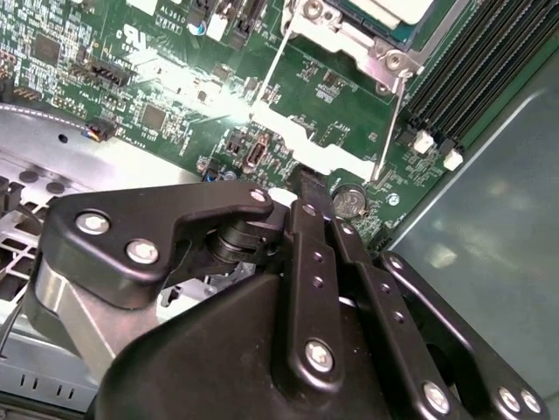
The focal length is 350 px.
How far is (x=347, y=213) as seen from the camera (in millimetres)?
216

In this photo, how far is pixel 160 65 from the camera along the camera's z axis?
0.176m

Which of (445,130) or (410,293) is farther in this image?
(445,130)

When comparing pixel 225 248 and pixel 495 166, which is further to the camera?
pixel 495 166

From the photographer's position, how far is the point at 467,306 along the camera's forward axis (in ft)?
0.514

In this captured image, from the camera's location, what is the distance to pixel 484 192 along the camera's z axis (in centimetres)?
17.7

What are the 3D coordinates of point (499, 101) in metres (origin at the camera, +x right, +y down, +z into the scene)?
(0.117, -0.056, 0.181)

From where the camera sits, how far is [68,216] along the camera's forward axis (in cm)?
7.0

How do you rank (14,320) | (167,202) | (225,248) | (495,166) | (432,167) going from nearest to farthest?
(167,202)
(225,248)
(14,320)
(495,166)
(432,167)

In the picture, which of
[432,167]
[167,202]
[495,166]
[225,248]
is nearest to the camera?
[167,202]

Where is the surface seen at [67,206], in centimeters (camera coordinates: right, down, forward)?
(-4.5, 0.0, 7.3)

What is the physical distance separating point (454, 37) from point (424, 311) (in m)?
0.133

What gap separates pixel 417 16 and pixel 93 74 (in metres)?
0.158

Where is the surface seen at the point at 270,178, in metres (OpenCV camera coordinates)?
(-0.005, -0.017, 0.210)

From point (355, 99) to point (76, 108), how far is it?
0.153 metres

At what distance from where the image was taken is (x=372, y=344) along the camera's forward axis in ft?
0.273

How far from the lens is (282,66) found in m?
0.176

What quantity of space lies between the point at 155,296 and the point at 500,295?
0.459 feet

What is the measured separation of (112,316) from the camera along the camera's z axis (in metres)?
0.069

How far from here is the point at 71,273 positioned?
0.069 m

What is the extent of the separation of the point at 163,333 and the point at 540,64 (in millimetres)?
210

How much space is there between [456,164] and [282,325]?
0.502ft
